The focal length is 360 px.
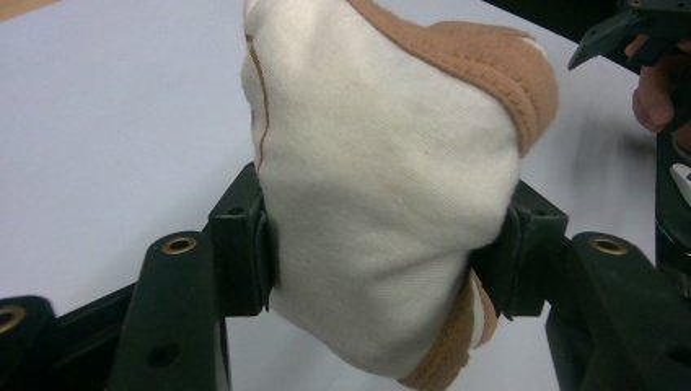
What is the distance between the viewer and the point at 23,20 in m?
0.28

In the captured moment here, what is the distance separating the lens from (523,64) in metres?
0.07

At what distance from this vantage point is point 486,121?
0.06 meters

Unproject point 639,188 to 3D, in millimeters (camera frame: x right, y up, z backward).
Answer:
(252, 7, -300)

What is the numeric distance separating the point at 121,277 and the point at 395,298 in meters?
0.17

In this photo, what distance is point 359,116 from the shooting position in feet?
0.20

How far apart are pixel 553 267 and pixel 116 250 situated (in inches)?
8.17

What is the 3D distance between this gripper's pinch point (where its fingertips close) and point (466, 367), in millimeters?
133

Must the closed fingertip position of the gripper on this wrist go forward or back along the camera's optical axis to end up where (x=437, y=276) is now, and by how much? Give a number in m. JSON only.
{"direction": "back", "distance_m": 0.038}

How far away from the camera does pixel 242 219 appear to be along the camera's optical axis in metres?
0.08

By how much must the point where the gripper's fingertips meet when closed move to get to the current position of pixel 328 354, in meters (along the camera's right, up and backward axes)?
(-0.019, -0.080, -0.071)

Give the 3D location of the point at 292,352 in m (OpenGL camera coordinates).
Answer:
(-0.027, -0.080, -0.180)

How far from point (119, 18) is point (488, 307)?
0.36 metres

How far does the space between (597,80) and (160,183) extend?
44.8cm

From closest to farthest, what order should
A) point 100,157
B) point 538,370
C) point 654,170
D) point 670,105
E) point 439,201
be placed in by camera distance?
point 439,201 < point 538,370 < point 100,157 < point 670,105 < point 654,170

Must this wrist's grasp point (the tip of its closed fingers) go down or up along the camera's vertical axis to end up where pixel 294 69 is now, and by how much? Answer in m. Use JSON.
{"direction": "up", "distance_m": 0.025}

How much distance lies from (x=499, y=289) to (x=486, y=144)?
0.04m

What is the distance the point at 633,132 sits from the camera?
1.131 feet

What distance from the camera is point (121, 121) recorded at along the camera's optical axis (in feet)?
0.79

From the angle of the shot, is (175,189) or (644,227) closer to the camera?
(175,189)

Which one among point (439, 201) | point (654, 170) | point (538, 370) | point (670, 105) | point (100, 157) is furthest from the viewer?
point (654, 170)

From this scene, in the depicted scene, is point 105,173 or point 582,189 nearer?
point 105,173

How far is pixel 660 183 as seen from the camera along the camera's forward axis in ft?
0.99

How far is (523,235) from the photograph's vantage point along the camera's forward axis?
7.2cm

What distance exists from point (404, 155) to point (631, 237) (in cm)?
29.5

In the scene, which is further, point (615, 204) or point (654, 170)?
point (654, 170)

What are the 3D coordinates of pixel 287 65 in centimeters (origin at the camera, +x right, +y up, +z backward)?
(-1.0, 2.3, -6.3)
